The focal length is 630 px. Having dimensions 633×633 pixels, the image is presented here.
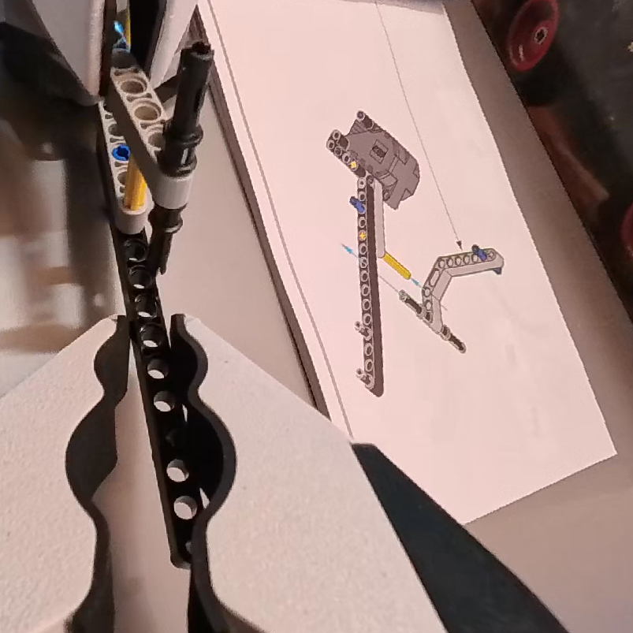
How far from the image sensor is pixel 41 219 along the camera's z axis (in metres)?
0.16

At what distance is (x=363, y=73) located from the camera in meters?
0.26

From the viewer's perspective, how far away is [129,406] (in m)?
0.16

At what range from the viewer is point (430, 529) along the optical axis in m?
0.09

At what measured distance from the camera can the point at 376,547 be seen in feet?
0.26

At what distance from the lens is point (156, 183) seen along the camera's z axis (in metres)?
0.12
